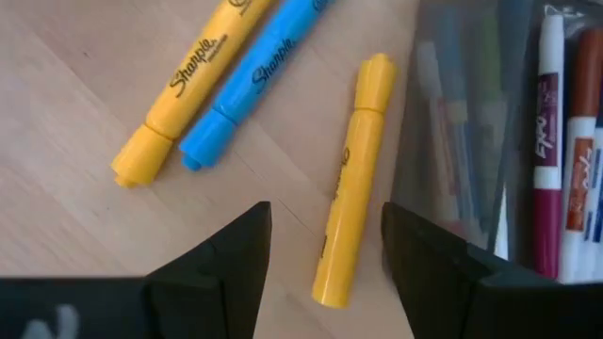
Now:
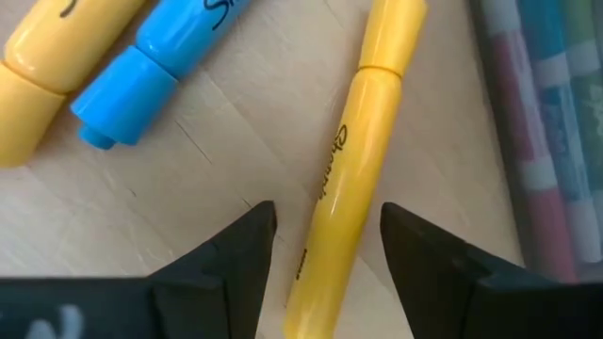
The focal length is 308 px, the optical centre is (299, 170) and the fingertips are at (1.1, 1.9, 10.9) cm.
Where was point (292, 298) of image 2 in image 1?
[318, 270]
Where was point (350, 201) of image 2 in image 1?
[354, 201]
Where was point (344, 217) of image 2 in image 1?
[351, 212]
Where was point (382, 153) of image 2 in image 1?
[372, 166]
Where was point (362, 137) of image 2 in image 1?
[359, 155]
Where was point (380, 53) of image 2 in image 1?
[367, 98]
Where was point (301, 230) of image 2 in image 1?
[322, 222]
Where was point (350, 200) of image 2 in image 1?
[354, 199]
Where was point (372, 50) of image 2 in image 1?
[362, 97]
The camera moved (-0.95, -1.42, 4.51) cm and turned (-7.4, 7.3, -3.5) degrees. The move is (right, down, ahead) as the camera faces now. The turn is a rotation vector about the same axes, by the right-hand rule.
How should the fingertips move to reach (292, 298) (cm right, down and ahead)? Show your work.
In image 1: (318, 270)
Lens distortion: small
With the camera's turn undone = (318, 270) rotated by (7.4, -7.3, 3.5) degrees = (274, 227)
Disparity in y = 227 - 298 = -71 px
Pixels from centre = 227 - 170 = 57 px
Depth = (focal length · move down - pixels from centre · move ahead) / disparity = (308 · (-1.42) - 57 · 4.51) / (-71) = (-437.36 - 257.07) / (-71) = -694.43 / (-71) = 9.8 cm
Right of the camera = (x - centre x) · depth / focal length = (292 - 299) · 9.8 / 308 = -0.2 cm
Down from the camera = (y - centre y) · depth / focal length = (298 - 170) · 9.8 / 308 = 4.1 cm
From the fingertips = (right, down, depth) - fingertips = (-0.2, 4.1, 9.8) - (1.1, 1.9, 10.9) = (-1.3, 2.2, -1.1) cm
Between the fingers? maybe
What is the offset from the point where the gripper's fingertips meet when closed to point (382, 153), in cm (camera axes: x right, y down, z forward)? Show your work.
In image 1: (372, 166)
Lens distortion: small
With the camera's turn undone = (372, 166) rotated by (7.4, -7.3, 3.5) degrees = (333, 130)
Disparity in x = 333 - 382 = -49 px
Pixels from centre = 333 - 299 = 34 px
Depth = (focal length · move right - pixels from centre · move ahead) / disparity = (308 · (-0.95) - 34 · 4.51) / (-49) = (-292.6 - 153.34) / (-49) = -445.94 / (-49) = 9.1 cm
Right of the camera = (x - centre x) · depth / focal length = (382 - 299) · 9.1 / 308 = 2.5 cm
Down from the camera = (y - centre y) · depth / focal length = (153 - 170) · 9.1 / 308 = -0.5 cm
From the fingertips = (right, down, depth) - fingertips = (2.5, -0.5, 9.1) - (1.1, 1.9, 10.9) = (1.4, -2.4, -1.8) cm
Between the fingers? no
